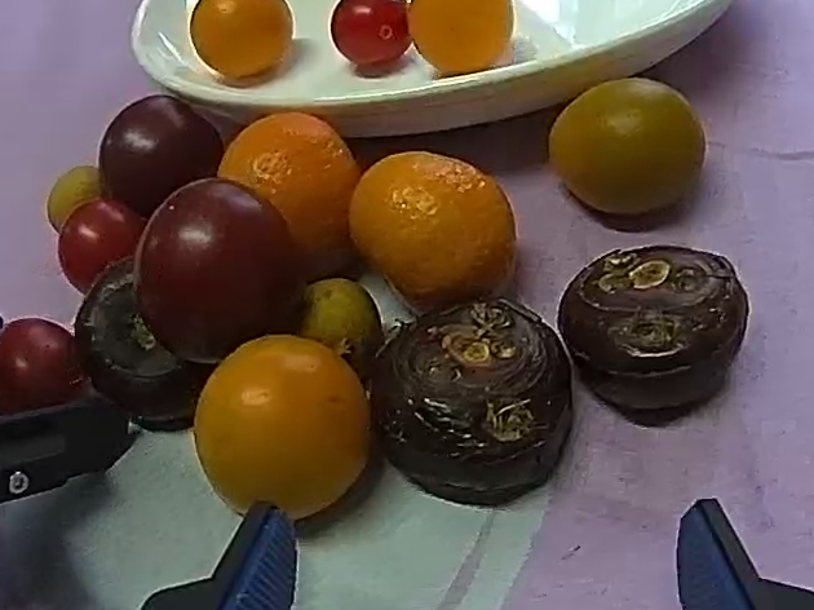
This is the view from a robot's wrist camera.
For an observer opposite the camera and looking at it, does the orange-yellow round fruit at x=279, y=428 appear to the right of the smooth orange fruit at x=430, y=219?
yes

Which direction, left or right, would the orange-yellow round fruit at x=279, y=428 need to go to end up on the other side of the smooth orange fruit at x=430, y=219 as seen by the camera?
right

